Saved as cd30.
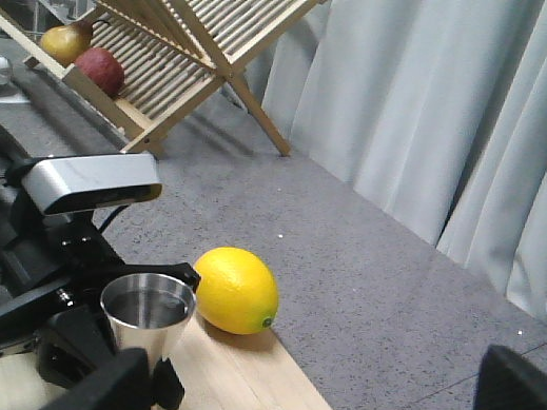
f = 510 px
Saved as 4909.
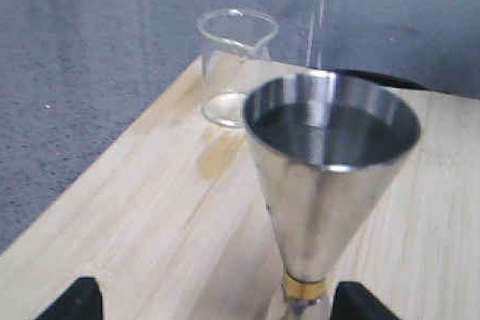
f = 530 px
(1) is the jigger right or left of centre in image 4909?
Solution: right
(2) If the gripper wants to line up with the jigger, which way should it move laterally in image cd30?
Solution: left
